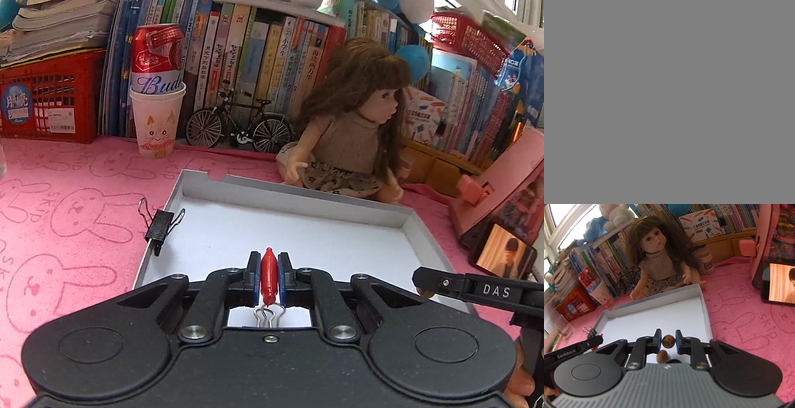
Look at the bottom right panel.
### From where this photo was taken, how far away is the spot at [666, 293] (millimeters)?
273 millimeters.

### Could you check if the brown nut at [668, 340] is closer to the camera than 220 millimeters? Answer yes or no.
Yes.

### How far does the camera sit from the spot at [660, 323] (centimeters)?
24.7 centimeters.

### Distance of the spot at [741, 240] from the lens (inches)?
8.1 inches.

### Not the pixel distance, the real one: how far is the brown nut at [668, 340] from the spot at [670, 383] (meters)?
0.082 meters.

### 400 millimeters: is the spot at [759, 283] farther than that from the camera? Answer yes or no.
No.

